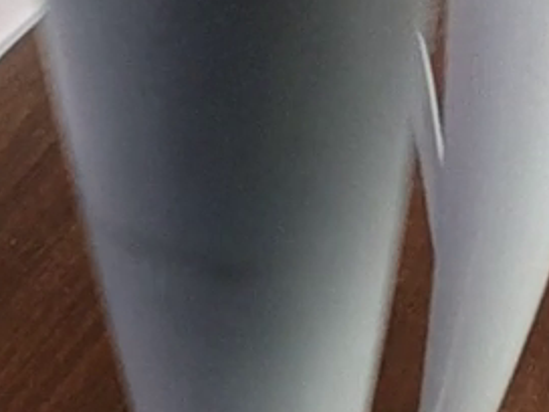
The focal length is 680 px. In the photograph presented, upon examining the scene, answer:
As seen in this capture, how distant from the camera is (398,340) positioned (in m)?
0.248

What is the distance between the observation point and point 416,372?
0.239 metres

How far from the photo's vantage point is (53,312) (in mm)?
279

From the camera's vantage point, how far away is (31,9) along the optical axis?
1.420ft

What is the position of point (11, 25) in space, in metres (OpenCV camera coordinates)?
(-0.176, -0.123, 0.424)

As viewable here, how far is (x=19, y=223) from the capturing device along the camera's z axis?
31.4cm

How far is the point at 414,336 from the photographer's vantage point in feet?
0.811

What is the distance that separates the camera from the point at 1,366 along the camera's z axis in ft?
0.876

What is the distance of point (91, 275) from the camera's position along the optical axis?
28.7 centimetres
